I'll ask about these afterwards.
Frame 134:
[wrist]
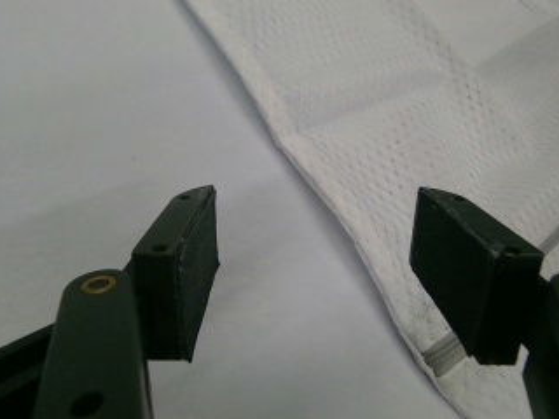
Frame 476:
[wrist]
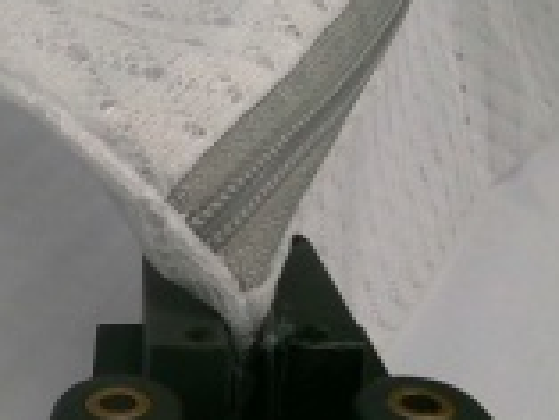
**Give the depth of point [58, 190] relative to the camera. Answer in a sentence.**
That's 13.3 centimetres.

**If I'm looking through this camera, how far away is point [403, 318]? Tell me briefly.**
16.9 centimetres or so.

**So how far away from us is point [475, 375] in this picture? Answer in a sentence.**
I'd say 17.5 centimetres.

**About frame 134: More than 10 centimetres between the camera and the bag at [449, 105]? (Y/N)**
Y

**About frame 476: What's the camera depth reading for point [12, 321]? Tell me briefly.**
Maybe 12.2 centimetres.

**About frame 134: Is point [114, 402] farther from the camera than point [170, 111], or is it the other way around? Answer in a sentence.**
I'd go with point [170, 111].

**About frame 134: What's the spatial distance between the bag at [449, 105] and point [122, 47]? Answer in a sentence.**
I get 17.9 centimetres.

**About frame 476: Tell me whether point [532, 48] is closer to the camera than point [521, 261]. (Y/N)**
N

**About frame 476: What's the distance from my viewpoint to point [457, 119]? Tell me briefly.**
Somewhere near 19.7 centimetres.

